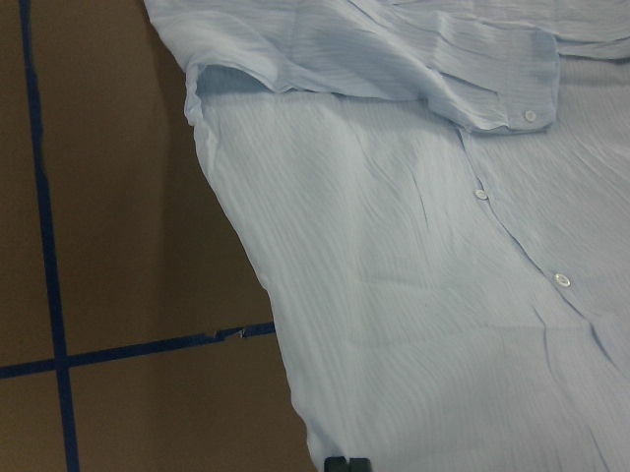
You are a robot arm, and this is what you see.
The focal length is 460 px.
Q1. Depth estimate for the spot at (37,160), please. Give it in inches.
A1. 15.4 in

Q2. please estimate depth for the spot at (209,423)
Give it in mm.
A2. 394 mm

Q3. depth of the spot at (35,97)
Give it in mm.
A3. 396 mm

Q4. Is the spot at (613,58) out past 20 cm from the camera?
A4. yes

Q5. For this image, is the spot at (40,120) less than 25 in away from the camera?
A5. yes

